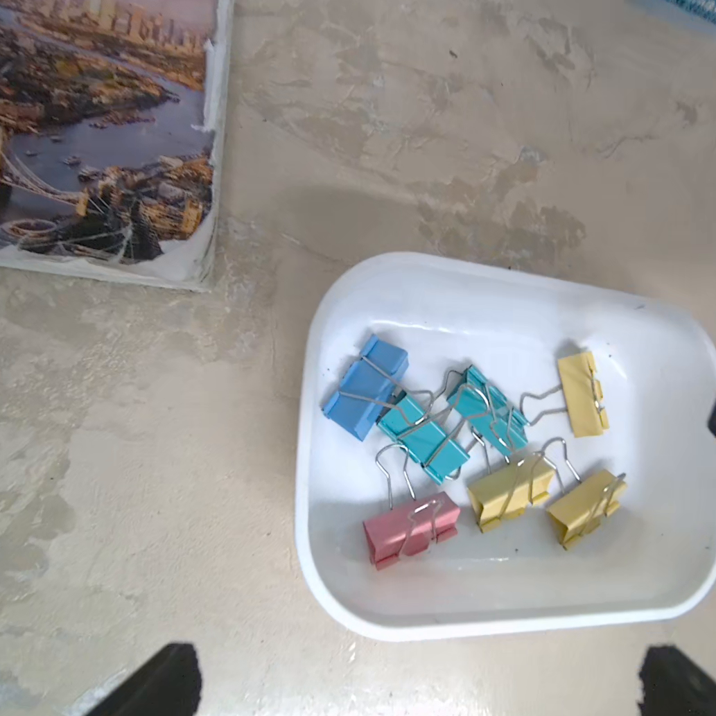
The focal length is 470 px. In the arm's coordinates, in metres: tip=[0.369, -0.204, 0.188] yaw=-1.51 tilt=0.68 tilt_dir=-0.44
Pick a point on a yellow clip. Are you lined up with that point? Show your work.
Yellow clip: pixel (578, 512)
Spot straight below the gripper: (313, 545)
Gap right in the picture ≈ 0.159 m
Gap up in the picture ≈ 0.010 m
Picture right, in the arm's axes = (cos(yaw), sin(yaw)) = (cos(-1.51), sin(-1.51)) = (0.061, -0.998)
Picture up, in the arm's axes = (-sin(yaw), cos(yaw)) = (0.998, 0.061)
Move = gap right × picture right + gap up × picture up = 0.159 × (0.061, -0.998) + 0.010 × (0.998, 0.061) = (0.020, -0.158) m
New position = tip + move = (0.369, -0.204) + (0.020, -0.158) = (0.389, -0.362) m
Distance to move = √(0.020² + (-0.158)²) = 0.159 m
Lined up (within 0.02 m)? 0.159 ≥ 0.02, so no
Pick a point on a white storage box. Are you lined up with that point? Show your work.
White storage box: pixel (462, 313)
Spot straight below the gripper: (313, 545)
Gap right in the picture ≈ 0.079 m
Gap up in the picture ≈ 0.119 m
Picture right, in the arm's axes = (cos(yaw), sin(yaw)) = (cos(-1.51), sin(-1.51)) = (0.061, -0.998)
Picture up, in the arm's axes = (-sin(yaw), cos(yaw)) = (0.998, 0.061)
Move = gap right × picture right + gap up × picture up = 0.079 × (0.061, -0.998) + 0.119 × (0.998, 0.061) = (0.124, -0.072) m
New position = tip + move = (0.369, -0.204) + (0.124, -0.072) = (0.493, -0.276) m
Distance to move = √(0.124² + (-0.072)²) = 0.143 m
Lined up (within 0.02 m)? 0.143 ≥ 0.02, so no
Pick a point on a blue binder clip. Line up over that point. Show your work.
Blue binder clip: pixel (370, 382)
Spot straight below the gripper: (313, 545)
Gap right in the picture ≈ 0.027 m
Gap up in the picture ≈ 0.080 m
Picture right, in the arm's axes = (cos(yaw), sin(yaw)) = (cos(-1.51), sin(-1.51)) = (0.061, -0.998)
Picture up, in the arm's axes = (-sin(yaw), cos(yaw)) = (0.998, 0.061)
Move = gap right × picture right + gap up × picture up = 0.027 × (0.061, -0.998) + 0.080 × (0.998, 0.061) = (0.081, -0.022) m
New position = tip + move = (0.369, -0.204) + (0.081, -0.022) = (0.450, -0.226) m
Distance to move = √(0.081² + (-0.022)²) = 0.084 m
Lined up to begin with (within 0.02 m)? 0.084 ≥ 0.02, so no
